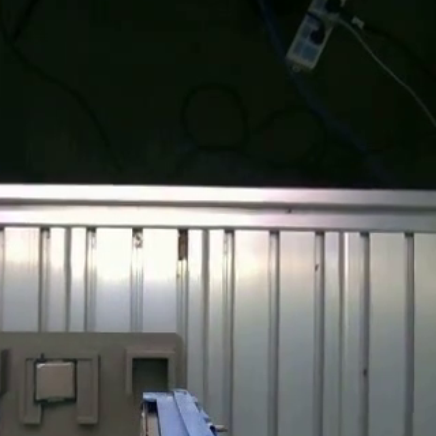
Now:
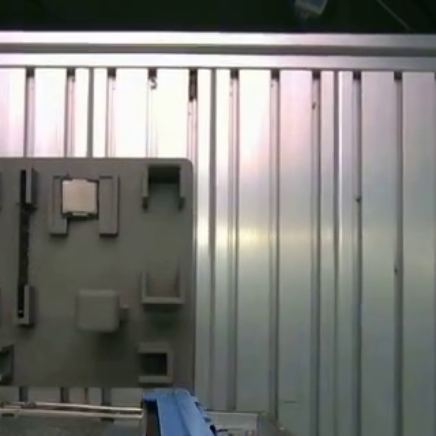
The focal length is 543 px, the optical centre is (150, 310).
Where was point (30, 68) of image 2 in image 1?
out of view
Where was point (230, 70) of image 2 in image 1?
[225, 229]
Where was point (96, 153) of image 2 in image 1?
[73, 322]
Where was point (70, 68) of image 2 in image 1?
[44, 227]
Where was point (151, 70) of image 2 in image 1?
[136, 229]
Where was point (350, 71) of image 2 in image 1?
[357, 232]
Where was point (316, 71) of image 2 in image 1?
[320, 231]
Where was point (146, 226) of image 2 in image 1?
[129, 415]
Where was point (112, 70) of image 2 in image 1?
[92, 228]
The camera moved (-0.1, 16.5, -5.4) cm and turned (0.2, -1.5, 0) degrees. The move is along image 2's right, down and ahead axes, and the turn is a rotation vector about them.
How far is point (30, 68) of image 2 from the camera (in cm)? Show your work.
In image 1: out of view, so can't triangulate
Estimated depth ≈ 52.8 cm
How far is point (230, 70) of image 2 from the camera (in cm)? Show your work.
In image 1: (225, 229)
Lens distortion: small
Corrected for the turn = (225, 229) rotated by (-0.2, 1.5, 0) degrees = (240, 231)
Disparity in y = 231 - 70 = 161 px
Pixels from centre = 231 - 310 = -79 px
Depth = (focal length * move down - pixels from centre * move ahead) / disparity = (543 * 16.5 - (-79) * (-5.4)) / 161 = (8959.5 - 426.6) / 161 = 8532.9 / 161 = 53.0 cm
